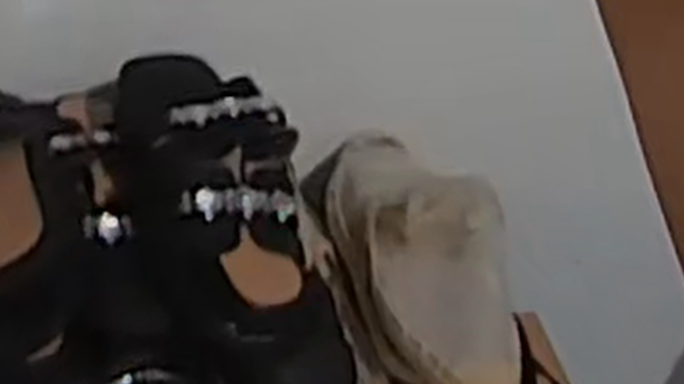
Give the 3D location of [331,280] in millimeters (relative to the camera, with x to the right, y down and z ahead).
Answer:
(-7, 61, 959)

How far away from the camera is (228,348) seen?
0.831 meters

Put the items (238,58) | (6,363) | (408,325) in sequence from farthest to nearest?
1. (238,58)
2. (408,325)
3. (6,363)

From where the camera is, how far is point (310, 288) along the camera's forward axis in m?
0.853

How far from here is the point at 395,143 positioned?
1.063 metres

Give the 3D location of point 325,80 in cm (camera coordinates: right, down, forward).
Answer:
(-1.3, -8.7, 106.7)

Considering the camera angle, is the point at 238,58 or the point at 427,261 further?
the point at 238,58

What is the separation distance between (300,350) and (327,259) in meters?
0.156

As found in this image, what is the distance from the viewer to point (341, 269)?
96.0 cm

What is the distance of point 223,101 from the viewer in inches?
35.53

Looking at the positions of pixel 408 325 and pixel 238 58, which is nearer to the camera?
pixel 408 325

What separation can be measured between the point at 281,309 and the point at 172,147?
14.0 centimetres

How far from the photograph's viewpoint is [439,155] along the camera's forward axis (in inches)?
41.97

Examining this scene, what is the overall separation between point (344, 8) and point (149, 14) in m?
0.149

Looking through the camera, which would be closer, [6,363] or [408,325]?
[6,363]

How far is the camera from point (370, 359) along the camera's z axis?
90.7 cm

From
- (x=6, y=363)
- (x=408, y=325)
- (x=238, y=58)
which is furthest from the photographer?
(x=238, y=58)

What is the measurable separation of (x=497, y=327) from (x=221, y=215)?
0.186 m

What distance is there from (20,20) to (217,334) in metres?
0.274

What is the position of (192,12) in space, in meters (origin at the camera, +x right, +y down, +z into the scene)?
(-0.114, -0.137, 1.052)

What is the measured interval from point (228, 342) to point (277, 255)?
61 millimetres

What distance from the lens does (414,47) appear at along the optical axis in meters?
1.046

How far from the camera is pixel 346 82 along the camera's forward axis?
1.064 meters
